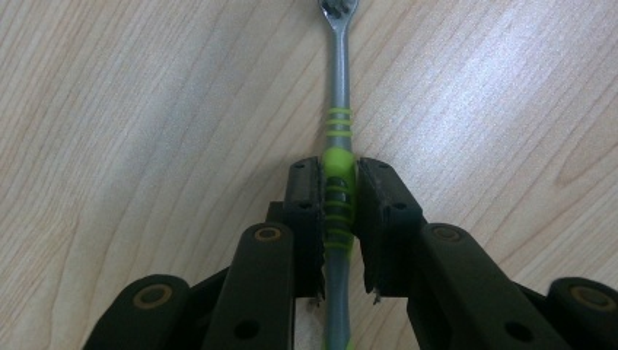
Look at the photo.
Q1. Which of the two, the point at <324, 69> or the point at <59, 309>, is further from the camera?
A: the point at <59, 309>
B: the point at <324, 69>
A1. A

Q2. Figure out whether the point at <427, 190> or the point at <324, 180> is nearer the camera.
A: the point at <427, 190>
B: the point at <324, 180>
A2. B

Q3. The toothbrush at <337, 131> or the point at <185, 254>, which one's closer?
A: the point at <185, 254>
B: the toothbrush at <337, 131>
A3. B

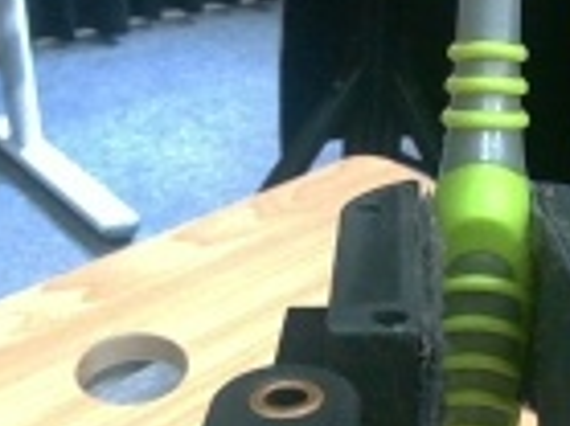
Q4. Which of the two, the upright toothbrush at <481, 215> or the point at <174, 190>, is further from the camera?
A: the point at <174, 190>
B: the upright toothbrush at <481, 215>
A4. A

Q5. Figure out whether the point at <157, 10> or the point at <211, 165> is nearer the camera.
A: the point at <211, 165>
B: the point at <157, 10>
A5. A

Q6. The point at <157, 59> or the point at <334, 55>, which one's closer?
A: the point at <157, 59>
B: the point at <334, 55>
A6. B

